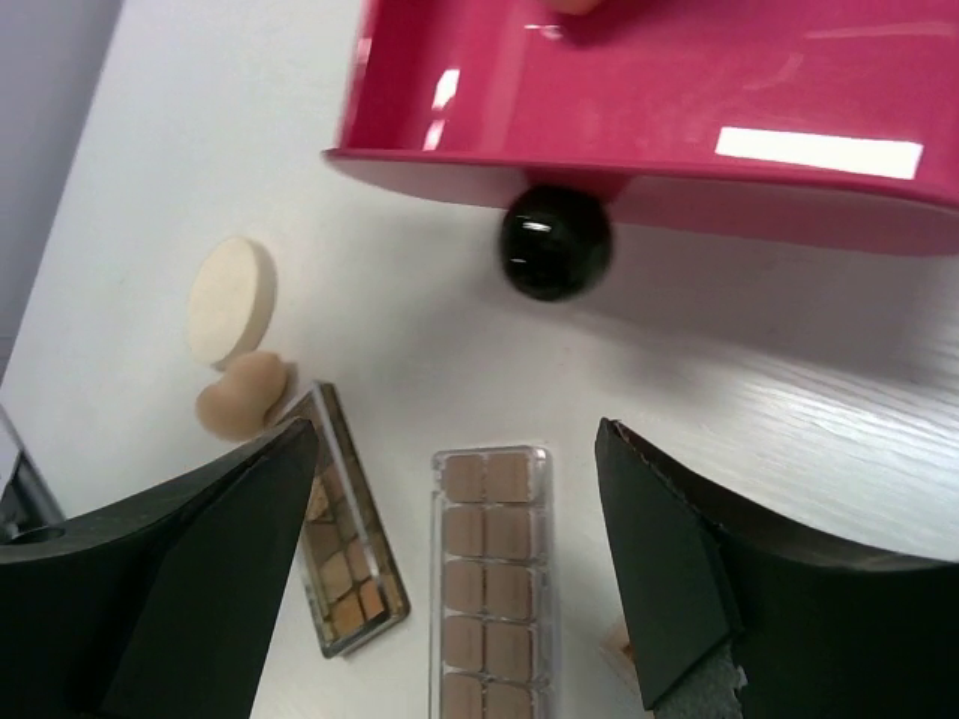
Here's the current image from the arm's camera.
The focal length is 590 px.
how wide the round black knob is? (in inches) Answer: 1.1 inches or so.
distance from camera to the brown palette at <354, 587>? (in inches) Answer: I'd estimate 10.8 inches.
